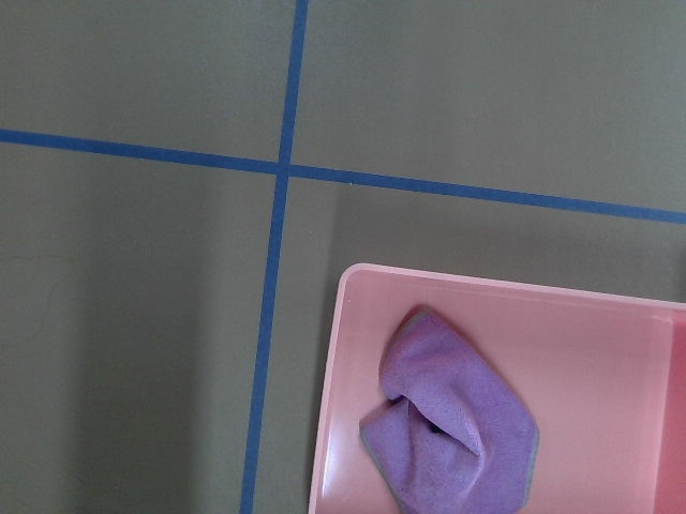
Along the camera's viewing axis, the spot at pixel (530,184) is 428 millimetres out.
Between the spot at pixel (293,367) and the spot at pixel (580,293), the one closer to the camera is the spot at pixel (580,293).
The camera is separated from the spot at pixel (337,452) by 408 millimetres.
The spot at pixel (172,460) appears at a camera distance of 394 millimetres.
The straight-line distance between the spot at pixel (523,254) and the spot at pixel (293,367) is 218 millimetres.
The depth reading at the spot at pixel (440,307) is 418 millimetres.
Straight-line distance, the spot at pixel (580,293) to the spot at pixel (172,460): 332 millimetres.
